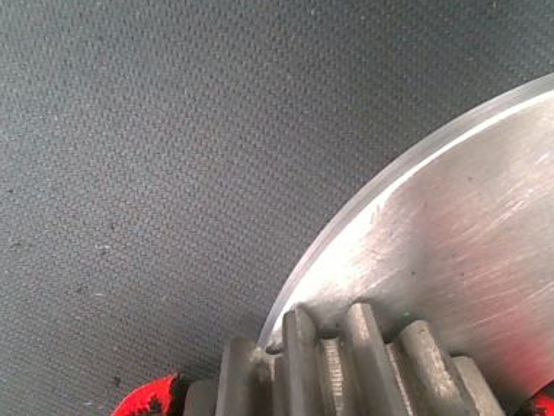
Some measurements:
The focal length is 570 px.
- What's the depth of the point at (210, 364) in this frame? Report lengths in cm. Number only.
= 9.8
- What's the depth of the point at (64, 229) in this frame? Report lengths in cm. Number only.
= 9.0
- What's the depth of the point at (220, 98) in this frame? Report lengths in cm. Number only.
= 8.3
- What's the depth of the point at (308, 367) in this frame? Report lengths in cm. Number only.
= 7.4
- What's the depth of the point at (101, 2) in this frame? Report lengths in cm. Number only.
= 8.0
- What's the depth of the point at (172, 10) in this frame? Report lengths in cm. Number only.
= 8.0
